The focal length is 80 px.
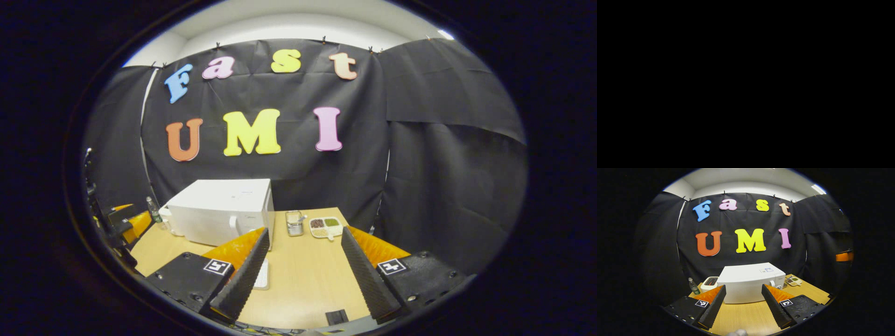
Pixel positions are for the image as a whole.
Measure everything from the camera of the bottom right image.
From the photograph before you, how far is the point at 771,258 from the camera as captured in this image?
32.81 inches

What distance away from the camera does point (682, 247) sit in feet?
1.982

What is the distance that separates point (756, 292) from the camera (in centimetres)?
36.6

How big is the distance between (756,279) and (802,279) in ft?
3.536

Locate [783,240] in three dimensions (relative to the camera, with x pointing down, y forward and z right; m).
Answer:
(-0.176, 0.830, 0.478)

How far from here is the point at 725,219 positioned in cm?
75.0

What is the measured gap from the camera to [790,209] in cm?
81.4

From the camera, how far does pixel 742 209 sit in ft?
2.534

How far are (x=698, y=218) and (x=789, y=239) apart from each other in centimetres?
116.4

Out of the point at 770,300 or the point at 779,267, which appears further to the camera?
the point at 779,267

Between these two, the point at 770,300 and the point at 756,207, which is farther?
the point at 756,207

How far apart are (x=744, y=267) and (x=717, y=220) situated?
64.3 centimetres

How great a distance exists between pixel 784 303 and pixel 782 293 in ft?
0.124

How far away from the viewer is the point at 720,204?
0.713m

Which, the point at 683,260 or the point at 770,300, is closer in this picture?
the point at 770,300

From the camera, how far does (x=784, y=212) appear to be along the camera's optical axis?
80.4cm

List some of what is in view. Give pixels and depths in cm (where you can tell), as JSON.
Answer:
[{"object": "white toaster", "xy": [709, 283], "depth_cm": 43.2}, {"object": "wooden table", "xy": [748, 314]}, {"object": "small bottle", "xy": [693, 286], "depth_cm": 37.5}, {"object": "white microwave", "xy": [746, 284], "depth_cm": 34.5}]

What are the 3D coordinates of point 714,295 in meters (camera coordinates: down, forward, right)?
(0.078, 0.093, -0.050)
